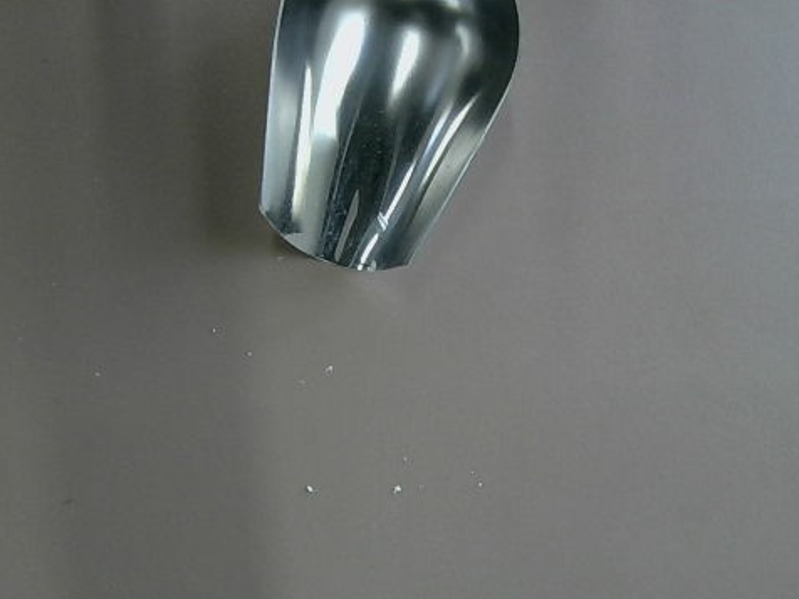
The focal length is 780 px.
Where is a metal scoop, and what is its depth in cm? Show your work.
Position in the image: (388, 89)
Opposite edges: (273, 62), (506, 84)
Size in the image = sqrt((506 - 273)**2 + (84 - 62)**2) = 234 px
True size ~ 9.4 cm
Depth = focal length * true size / size in the image = 780 * 9.4 / 234 = 31.3 cm
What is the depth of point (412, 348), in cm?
35.0
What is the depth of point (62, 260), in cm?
33.8
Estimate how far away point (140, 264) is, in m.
0.341
